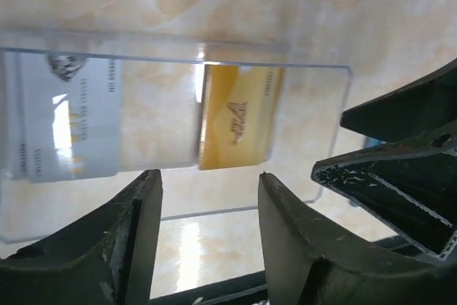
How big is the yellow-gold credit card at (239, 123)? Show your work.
True size: about 7.5 cm
Opposite edges: (236, 166), (244, 66)
Size in pixels = sqrt((244 - 236)^2 + (166 - 66)^2) = 100 px
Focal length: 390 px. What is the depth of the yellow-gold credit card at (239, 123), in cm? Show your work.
Distance = focal length * true size / size in pixels = 390 * 7.5 / 100 = 29.2 cm
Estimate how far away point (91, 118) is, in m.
0.241
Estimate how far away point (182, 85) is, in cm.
25.8
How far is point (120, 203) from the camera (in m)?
0.108
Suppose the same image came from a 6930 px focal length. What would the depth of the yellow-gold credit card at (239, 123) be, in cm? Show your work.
Distance = focal length * true size / size in pixels = 6930 * 7.5 / 100 = 519.8 cm
